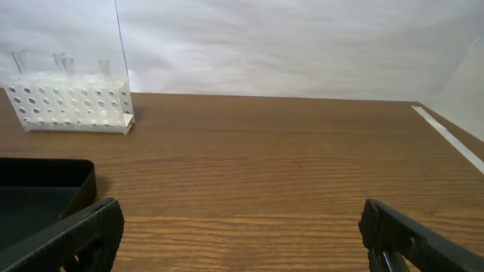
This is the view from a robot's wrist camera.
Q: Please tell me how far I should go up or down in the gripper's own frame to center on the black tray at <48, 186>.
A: 14.0 cm down
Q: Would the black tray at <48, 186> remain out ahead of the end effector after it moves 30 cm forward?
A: no
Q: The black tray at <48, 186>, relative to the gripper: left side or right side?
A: left
